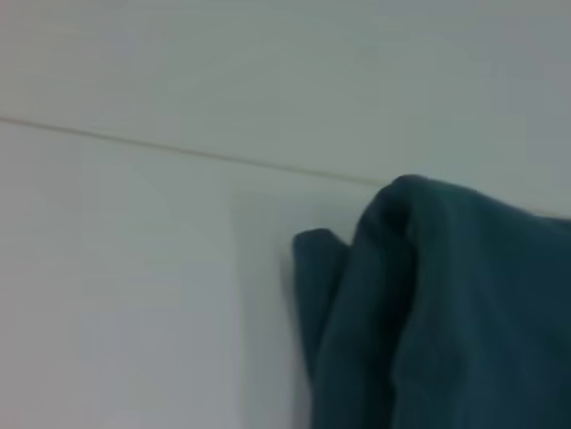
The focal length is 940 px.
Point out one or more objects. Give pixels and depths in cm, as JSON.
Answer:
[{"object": "shirt", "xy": [557, 389], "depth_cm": 29.4}]

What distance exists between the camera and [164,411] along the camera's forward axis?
0.830 feet

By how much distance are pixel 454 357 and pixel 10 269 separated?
0.131 metres

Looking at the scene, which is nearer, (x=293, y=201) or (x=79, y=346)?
(x=79, y=346)

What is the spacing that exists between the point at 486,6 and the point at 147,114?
23.6 centimetres

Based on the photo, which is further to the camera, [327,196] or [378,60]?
[378,60]

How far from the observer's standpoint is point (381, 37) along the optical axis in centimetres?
43.7

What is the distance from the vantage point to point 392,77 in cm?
41.4

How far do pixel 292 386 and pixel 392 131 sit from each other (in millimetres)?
145

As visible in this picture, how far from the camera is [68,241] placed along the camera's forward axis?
28.4 centimetres

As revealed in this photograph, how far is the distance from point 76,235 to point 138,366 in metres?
0.050

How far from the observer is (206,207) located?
12.38 inches

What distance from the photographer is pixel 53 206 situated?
292 mm

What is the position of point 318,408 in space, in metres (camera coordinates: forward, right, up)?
(0.263, 0.009, -0.054)

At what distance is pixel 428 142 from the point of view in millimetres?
386

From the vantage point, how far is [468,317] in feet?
0.926

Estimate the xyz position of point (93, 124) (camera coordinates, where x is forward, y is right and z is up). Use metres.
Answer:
(0.326, -0.067, 0.031)

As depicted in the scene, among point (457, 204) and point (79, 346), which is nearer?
point (79, 346)
